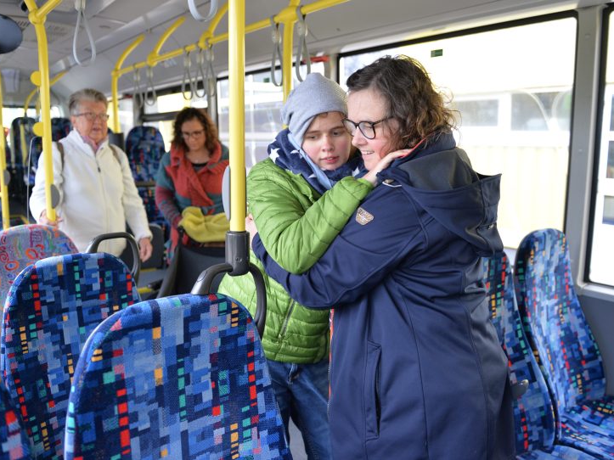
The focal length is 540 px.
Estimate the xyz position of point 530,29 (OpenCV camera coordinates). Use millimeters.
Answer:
(1147, -1031, 2771)

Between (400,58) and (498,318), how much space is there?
1.17 meters

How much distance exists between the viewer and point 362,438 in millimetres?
1247

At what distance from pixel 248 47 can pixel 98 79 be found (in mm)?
3088

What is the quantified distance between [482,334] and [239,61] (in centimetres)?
84

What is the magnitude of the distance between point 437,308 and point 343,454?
44cm

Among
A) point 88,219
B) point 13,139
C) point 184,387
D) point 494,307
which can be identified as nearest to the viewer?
point 184,387

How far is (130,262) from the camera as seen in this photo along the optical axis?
3836 mm

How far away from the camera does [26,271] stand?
1.45 meters

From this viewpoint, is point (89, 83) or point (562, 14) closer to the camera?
point (562, 14)

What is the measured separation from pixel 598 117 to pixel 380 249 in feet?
6.59

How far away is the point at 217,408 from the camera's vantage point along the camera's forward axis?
1.15 meters

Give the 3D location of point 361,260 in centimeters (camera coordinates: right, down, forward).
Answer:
(12, 6, 117)

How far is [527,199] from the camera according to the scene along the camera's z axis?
2988 mm

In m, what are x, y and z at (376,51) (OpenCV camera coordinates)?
(0.46, -1.17, 3.56)

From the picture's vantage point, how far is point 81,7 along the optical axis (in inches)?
95.4

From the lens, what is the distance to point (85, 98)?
9.74 feet

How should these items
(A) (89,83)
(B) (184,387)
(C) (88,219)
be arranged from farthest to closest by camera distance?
(A) (89,83)
(C) (88,219)
(B) (184,387)

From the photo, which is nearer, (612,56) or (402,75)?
(402,75)

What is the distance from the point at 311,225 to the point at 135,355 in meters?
0.46

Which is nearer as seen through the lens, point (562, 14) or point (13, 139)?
point (562, 14)

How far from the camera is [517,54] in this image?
2856 mm

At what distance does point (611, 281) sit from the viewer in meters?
2.75
